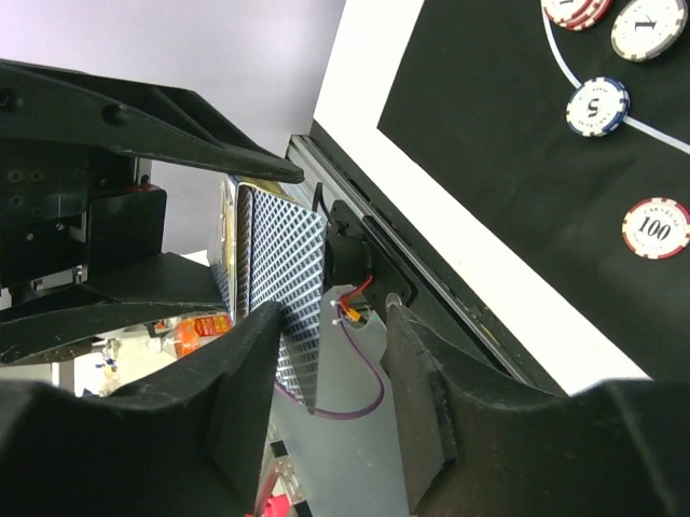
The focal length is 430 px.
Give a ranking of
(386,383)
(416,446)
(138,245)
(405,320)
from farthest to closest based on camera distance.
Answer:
(386,383)
(138,245)
(405,320)
(416,446)

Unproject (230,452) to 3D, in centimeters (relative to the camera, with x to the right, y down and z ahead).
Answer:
(-2.2, 3.9, 8.3)

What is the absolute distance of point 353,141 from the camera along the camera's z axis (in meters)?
0.58

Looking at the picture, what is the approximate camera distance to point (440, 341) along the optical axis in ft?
0.34

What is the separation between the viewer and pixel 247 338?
0.345ft

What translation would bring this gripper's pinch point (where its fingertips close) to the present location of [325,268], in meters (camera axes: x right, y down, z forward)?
(-0.018, -0.005, 0.355)

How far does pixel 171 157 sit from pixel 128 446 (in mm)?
146

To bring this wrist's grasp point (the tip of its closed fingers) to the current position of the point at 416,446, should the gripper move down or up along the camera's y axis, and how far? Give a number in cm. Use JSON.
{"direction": "down", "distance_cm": 2.6}

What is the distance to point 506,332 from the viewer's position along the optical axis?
0.39 meters

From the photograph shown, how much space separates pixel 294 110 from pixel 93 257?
1.829 feet

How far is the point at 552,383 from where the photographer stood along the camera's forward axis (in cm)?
34.6

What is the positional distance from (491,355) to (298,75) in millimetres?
512

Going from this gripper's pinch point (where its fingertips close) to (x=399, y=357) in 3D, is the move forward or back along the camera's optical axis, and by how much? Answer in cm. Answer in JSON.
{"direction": "back", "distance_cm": 2.4}

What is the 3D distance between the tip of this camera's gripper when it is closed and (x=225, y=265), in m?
0.07

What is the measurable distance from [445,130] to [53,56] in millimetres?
482

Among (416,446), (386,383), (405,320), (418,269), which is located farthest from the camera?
(386,383)

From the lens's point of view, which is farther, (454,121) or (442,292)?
(442,292)

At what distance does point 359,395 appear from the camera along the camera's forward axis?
58.6 cm

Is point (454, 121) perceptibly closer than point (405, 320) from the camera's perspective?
No

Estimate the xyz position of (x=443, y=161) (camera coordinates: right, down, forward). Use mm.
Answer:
(105, -99, 439)

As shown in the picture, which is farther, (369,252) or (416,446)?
(369,252)

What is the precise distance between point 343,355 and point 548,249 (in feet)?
1.16

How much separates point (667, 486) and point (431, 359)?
6.3 centimetres

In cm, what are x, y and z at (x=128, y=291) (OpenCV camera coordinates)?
(-10.1, 1.6, 19.9)

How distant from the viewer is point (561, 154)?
13.03 inches

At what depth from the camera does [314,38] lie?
0.64 metres

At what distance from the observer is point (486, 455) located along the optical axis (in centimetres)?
5.5
